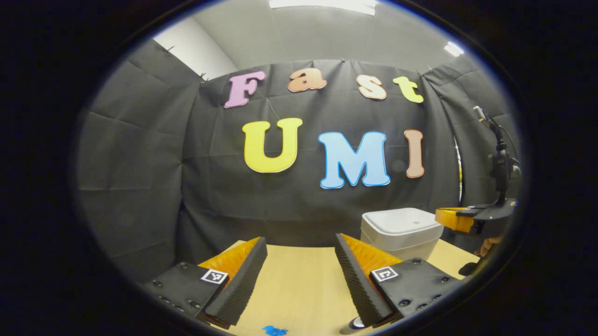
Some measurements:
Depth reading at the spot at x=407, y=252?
From the viewpoint of this photo, the spot at x=407, y=252 is 25.0 cm away.
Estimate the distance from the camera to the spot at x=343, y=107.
The picture puts the spot at x=343, y=107 at a depth of 77.5 cm.
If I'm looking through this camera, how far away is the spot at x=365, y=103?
From the viewpoint of this photo, the spot at x=365, y=103 is 74.7 cm away.
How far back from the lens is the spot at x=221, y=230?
The depth at the spot at x=221, y=230 is 83.1 cm.
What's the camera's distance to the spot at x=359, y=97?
In camera coordinates, the spot at x=359, y=97 has a depth of 75.7 cm.
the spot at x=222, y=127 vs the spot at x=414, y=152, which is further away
Out of the spot at x=222, y=127 and the spot at x=414, y=152, the one further from the camera is the spot at x=222, y=127.
